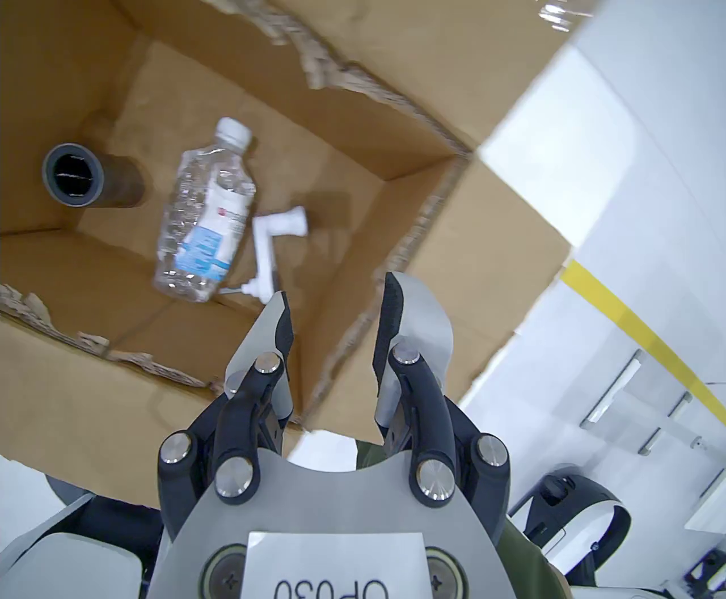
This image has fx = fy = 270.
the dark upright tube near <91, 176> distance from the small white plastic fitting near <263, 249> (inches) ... 6.1
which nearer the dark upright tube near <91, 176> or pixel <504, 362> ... dark upright tube near <91, 176>
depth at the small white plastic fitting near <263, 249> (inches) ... 11.8
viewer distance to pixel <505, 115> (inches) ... 5.8
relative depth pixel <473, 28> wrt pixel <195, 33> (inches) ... -2.7
